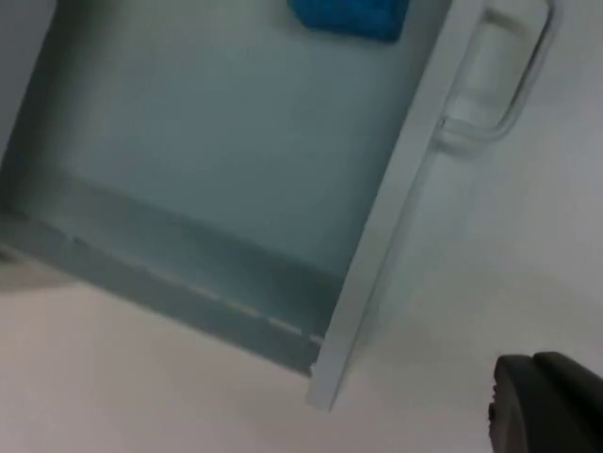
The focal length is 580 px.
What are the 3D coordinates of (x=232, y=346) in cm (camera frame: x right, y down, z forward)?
(-3.8, 5.7, 30.1)

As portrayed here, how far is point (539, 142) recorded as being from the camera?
10.85 inches

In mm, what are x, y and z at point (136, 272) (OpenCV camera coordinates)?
(-102, 21, 348)

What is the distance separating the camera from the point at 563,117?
0.894 ft

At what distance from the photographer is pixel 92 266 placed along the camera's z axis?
13.36 inches

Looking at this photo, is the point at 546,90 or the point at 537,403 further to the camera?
the point at 546,90

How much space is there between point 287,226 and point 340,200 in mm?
33

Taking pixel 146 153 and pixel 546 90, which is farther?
pixel 146 153

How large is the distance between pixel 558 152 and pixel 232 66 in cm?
18.1

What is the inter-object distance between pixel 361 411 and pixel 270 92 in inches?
7.08

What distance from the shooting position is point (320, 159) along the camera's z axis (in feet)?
1.028

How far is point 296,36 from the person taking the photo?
1.051 ft

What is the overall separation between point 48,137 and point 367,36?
0.683 feet

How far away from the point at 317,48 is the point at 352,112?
42 mm

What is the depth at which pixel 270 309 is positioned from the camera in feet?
1.054

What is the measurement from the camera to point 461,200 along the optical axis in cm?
28.8

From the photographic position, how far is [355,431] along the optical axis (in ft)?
0.996

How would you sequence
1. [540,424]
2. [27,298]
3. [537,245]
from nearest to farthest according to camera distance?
1. [540,424]
2. [537,245]
3. [27,298]

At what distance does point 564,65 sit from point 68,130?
282 mm

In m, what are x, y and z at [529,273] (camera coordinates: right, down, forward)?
(0.106, 0.017, 0.276)

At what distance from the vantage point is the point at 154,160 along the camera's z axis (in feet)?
1.140

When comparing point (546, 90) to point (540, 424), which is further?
point (546, 90)

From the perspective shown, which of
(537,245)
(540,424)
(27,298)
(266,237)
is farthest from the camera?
(27,298)
